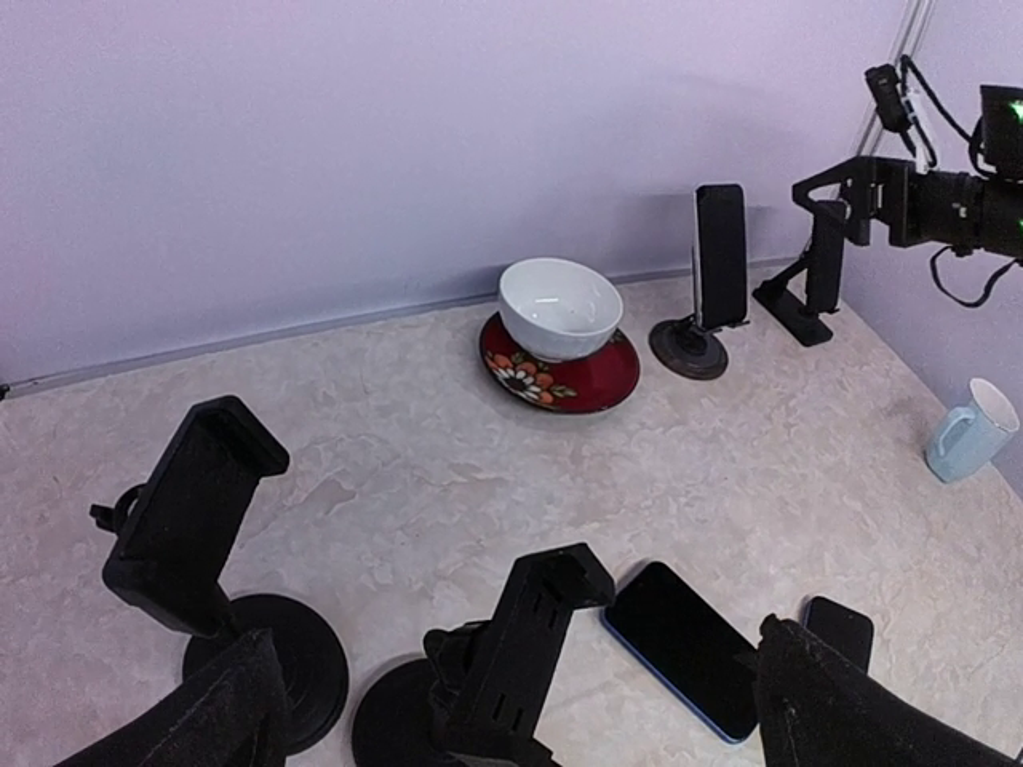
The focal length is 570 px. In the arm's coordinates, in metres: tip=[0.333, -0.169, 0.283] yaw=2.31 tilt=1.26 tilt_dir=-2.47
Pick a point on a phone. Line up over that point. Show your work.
Phone: at (662, 622)
Going straight down, the gripper lands at: (484, 721)
Gap right in the image ≈ 0.154 m
Gap up in the image ≈ 0.115 m
Image right, in the arm's axes = (cos(yaw), sin(yaw)) = (cos(2.31), sin(2.31)) = (-0.674, 0.739)
Image up, in the arm's axes = (-sin(yaw), cos(yaw)) = (-0.739, -0.674)
Move = gap right · image right + gap up · image up = 0.154 · (-0.674, 0.739) + 0.115 · (-0.739, -0.674) = (-0.189, 0.036) m
Target = tip + move = (0.333, -0.169) + (-0.189, 0.036) = (0.144, -0.133) m
Length of the move = √((-0.189)² + 0.036²) = 0.192 m
Lined up already (within 0.02 m)? 0.192 ≥ 0.02, so no
